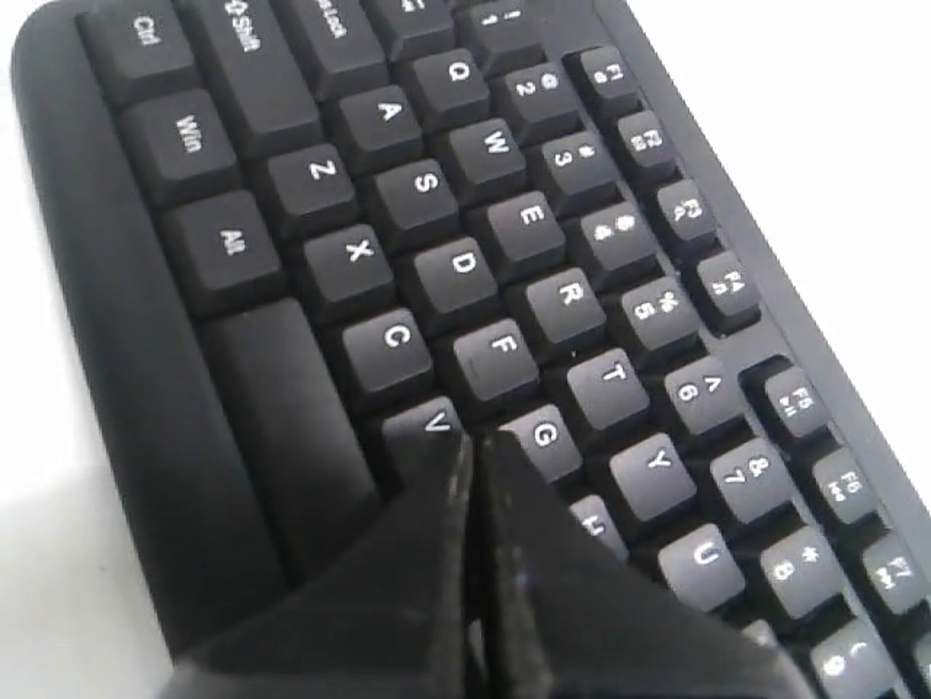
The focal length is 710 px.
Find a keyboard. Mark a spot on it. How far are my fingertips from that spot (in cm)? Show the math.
Where the fingertips would meet: at (473, 520), depth ≈ 12.0 cm
Keyboard: at (357, 232), depth ≈ 14.1 cm
Ahead = object depth - fingertip depth = 14.1 - 12.0 = 2.1 cm
Right of the fingertips ≈ -2.3 cm
Down from the fingertips ≈ -5.1 cm
Distance = √(ahead² + right² + down²) = √(2.1² + (-2.3)² + (-5.1)²) = 6.0 cm
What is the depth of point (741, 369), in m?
0.16
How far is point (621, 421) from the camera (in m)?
0.14
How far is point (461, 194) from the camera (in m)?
0.15
